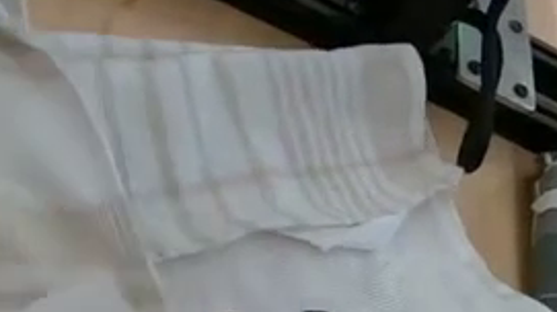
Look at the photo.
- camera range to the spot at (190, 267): 25.7 centimetres
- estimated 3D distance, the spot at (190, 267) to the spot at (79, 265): 4.4 centimetres
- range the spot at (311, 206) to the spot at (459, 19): 13.0 centimetres
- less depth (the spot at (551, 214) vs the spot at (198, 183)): the spot at (198, 183)
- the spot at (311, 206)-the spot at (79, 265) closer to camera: the spot at (79, 265)
